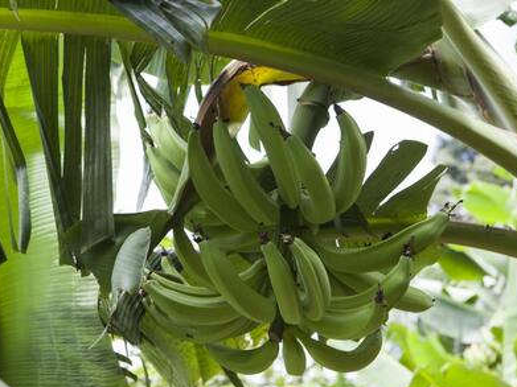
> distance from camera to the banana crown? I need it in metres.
1.97 m.
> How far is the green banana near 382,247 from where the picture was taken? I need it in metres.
1.95 m.
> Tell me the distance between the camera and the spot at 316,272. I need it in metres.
1.88 m.
